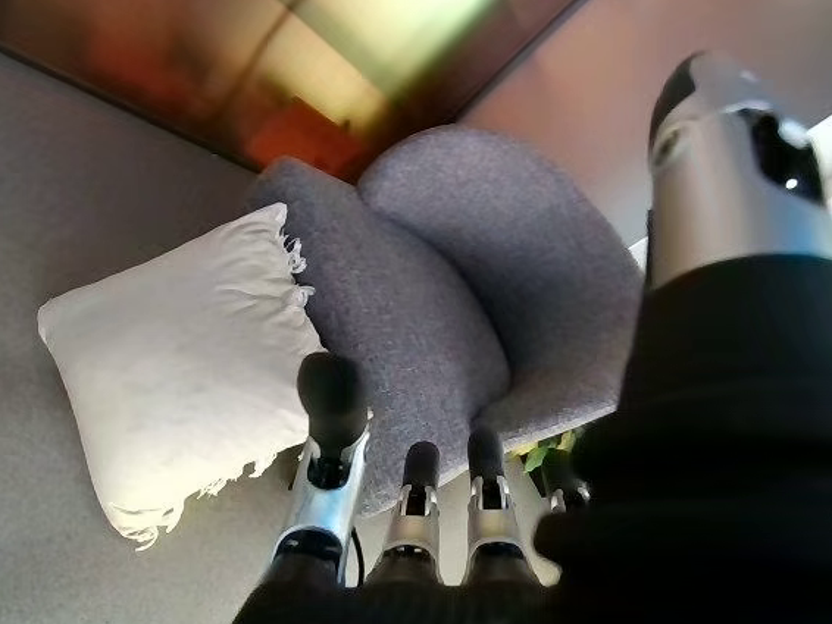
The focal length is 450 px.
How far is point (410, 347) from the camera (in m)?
0.76
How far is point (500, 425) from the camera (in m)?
0.78
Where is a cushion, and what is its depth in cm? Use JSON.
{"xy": [184, 370], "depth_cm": 60.3}
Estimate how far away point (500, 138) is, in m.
1.01
